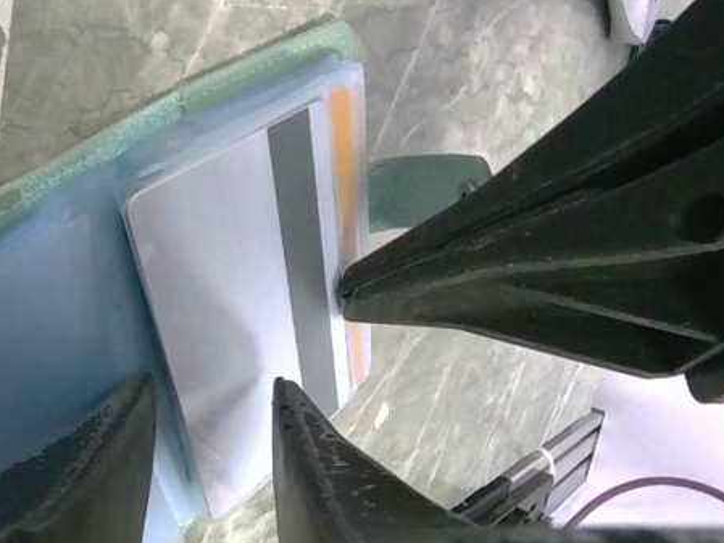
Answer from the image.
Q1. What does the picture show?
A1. A black gripper is at the edge of some pale striped cards in a blue holder with a green edge, above a grey mottled surface.

Q2. Which is more close to camera, the spot at pixel (523, 108) or the silvery credit card at (220, 265)?
A2. The silvery credit card at (220, 265)

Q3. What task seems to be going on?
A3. Handling a card in a holder

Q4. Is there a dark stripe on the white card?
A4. Yes, a dark grey stripe runs across it.

